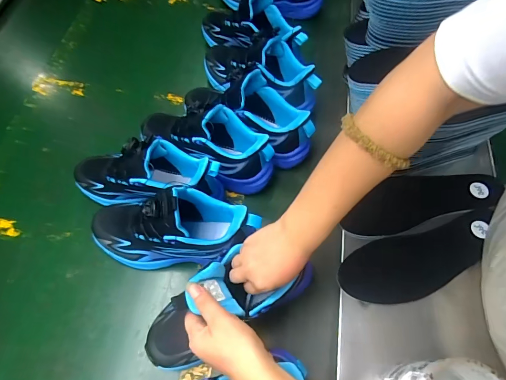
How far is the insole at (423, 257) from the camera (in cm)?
46.0
